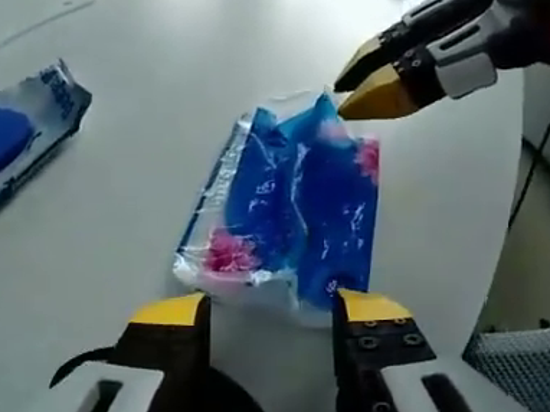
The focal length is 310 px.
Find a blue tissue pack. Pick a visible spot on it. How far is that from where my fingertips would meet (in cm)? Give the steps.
Where the fingertips would meet: pixel (255, 284), depth ≈ 12.4 cm
Blue tissue pack: pixel (316, 226), depth ≈ 17.4 cm
Forward = object depth - fingertip depth = 17.4 - 12.4 = 5.0 cm
Right of the fingertips ≈ 3.4 cm
Down from the fingertips ≈ -1.6 cm
Distance = √(forward² + right² + down²) = √(5.0² + 3.4² + (-1.6)²) = 6.3 cm
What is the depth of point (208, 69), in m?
0.267
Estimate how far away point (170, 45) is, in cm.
28.7
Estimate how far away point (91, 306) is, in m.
0.133
